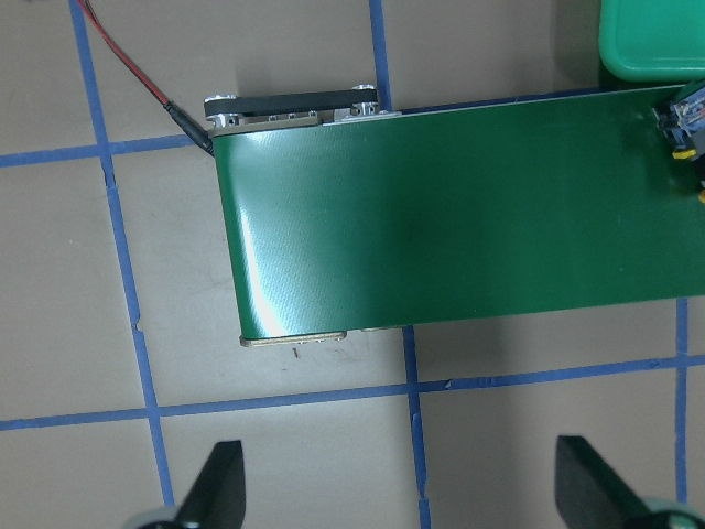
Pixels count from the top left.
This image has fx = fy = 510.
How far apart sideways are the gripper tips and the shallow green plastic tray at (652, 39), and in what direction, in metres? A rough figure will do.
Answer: Right 0.22 metres.
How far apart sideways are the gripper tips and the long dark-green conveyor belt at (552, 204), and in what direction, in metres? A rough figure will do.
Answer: Right 0.13 metres.
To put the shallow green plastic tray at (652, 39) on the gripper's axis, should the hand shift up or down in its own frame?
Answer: Up.
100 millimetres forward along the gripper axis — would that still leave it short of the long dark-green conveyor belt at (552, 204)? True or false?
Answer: True.
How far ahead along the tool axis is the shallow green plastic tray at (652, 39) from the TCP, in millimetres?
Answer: 271 millimetres.
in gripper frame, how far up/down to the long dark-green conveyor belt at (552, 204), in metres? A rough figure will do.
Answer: Up 0.08 metres.
